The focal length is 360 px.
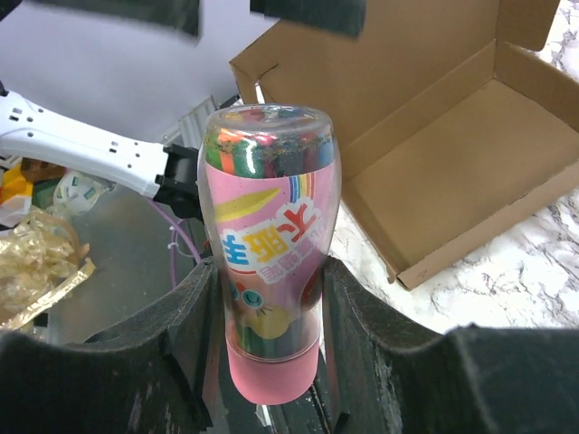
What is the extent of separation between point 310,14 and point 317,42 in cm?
15.7

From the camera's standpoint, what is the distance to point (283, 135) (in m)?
0.10

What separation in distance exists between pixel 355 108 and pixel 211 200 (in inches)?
12.95

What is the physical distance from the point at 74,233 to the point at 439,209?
732 mm

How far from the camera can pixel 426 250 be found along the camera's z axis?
422 millimetres

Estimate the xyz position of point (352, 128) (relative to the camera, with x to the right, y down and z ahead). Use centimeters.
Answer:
(7.3, -11.1, 43.3)

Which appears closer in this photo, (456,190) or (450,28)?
(450,28)

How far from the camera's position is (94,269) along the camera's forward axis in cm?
71.6

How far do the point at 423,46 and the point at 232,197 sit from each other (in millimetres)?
355

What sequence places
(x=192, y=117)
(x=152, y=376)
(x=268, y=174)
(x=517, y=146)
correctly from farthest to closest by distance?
(x=192, y=117), (x=517, y=146), (x=268, y=174), (x=152, y=376)

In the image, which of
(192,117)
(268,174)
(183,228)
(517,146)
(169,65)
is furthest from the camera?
(192,117)

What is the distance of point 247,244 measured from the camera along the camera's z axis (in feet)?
0.38

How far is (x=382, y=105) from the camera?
1.384ft

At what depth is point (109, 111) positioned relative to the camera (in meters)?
0.71

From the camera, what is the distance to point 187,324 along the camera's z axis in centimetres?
8.9

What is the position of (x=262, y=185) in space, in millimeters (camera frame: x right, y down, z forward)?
(-8, -10, 102)

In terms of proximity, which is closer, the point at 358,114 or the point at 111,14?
the point at 111,14

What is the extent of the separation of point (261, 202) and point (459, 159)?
0.41 m

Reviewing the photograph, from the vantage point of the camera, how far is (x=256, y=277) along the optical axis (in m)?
0.12

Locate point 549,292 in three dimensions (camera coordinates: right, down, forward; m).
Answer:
(0.258, 0.073, 0.352)

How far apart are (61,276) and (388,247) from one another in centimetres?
64.2

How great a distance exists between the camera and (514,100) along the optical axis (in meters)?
0.44

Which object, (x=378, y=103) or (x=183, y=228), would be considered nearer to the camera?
(x=378, y=103)
